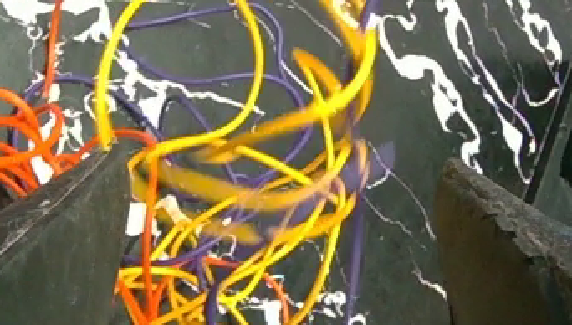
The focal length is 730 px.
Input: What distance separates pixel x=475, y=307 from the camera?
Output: In this image, the depth of pixel x=475, y=307 is roughly 12.0 centimeters.
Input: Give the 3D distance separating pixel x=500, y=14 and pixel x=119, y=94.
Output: The straight-line distance between pixel x=500, y=14 and pixel x=119, y=94 is 24.5 centimeters.
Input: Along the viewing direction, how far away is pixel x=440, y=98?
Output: The range from the camera to pixel x=440, y=98 is 34.7 centimeters.
